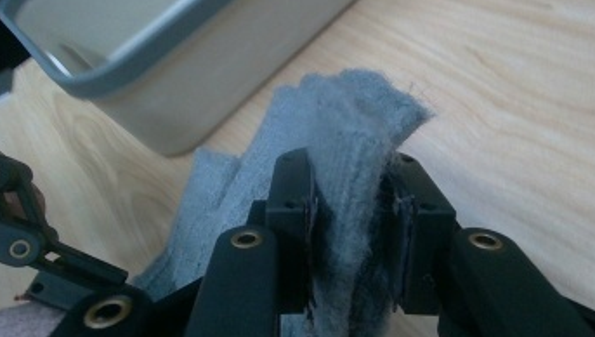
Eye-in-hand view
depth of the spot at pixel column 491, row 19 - 25.4 centimeters
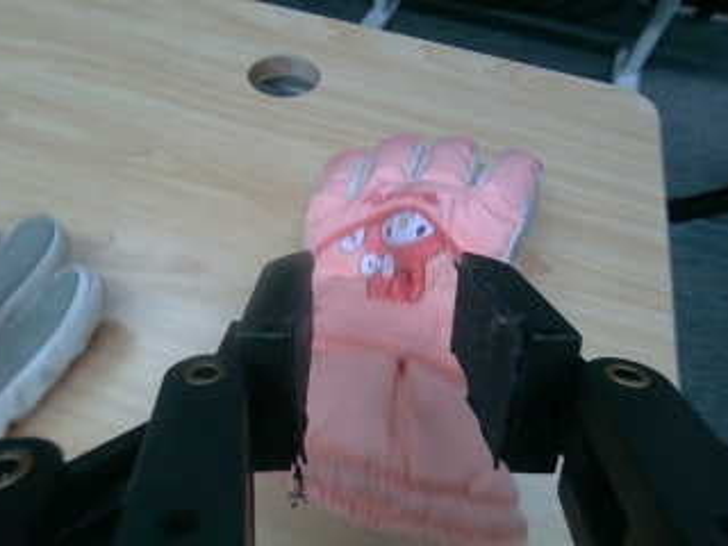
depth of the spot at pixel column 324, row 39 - 36.6 centimeters
